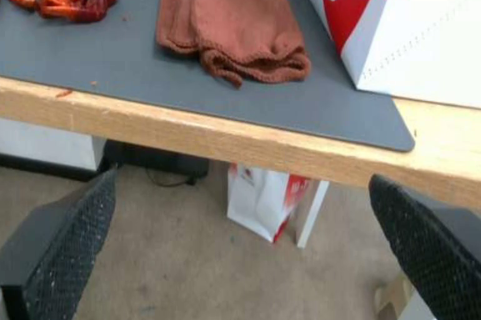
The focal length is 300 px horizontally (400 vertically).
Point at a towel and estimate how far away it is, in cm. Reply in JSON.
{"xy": [230, 17], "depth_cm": 32.1}
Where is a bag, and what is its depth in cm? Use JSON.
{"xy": [263, 196], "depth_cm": 106.6}
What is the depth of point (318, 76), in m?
0.288
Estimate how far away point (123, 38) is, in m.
0.287
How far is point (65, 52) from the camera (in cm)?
26.1
